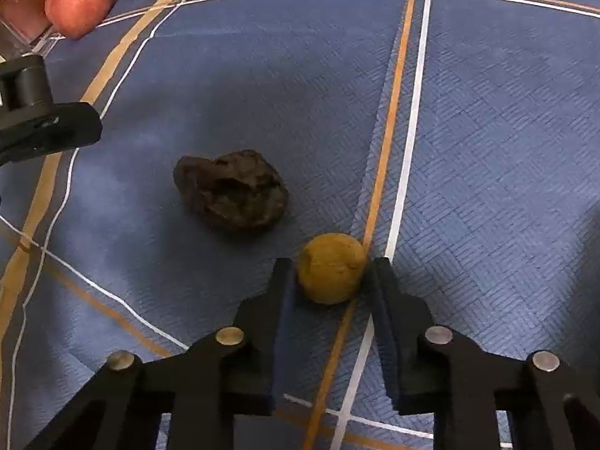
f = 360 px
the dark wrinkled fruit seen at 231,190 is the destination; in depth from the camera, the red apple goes closer
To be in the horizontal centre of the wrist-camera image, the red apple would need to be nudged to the right.
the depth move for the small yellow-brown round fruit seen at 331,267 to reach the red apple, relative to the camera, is farther
